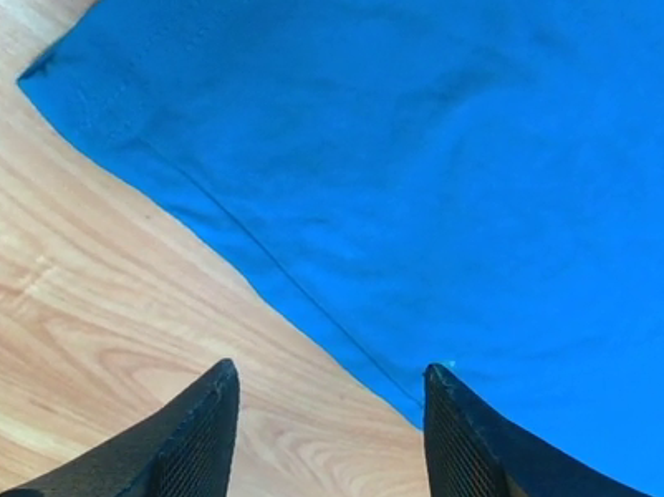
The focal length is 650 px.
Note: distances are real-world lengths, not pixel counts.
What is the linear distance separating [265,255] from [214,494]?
0.295 feet

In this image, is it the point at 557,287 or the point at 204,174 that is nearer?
the point at 204,174

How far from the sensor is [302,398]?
23.2 centimetres

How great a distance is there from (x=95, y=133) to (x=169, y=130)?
18mm

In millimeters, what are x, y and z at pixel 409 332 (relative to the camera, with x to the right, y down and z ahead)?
(27, 29, 224)

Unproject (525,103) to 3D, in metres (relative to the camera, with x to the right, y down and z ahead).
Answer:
(0.055, -0.041, 0.186)

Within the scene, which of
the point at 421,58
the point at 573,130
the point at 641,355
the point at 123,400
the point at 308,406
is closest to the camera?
the point at 421,58

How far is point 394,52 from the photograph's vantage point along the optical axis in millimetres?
171

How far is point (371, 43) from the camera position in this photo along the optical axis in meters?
0.168

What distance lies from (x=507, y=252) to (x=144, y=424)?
5.69 inches

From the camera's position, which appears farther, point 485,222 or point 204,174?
point 485,222

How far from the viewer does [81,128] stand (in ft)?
0.520

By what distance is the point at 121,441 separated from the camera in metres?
0.095

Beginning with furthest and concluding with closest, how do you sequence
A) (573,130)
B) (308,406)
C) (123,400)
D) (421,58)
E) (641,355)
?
(641,355) > (308,406) > (123,400) > (573,130) > (421,58)

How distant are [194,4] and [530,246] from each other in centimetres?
12.8

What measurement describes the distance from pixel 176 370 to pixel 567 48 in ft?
0.504

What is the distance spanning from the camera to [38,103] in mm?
152

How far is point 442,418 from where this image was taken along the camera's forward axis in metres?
0.121

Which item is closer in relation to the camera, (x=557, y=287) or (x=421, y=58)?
(x=421, y=58)

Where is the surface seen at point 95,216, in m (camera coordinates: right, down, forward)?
(-0.065, -0.009, 0.178)

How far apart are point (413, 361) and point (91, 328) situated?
110 mm

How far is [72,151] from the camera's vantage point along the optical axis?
167mm

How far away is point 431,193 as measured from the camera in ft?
0.641
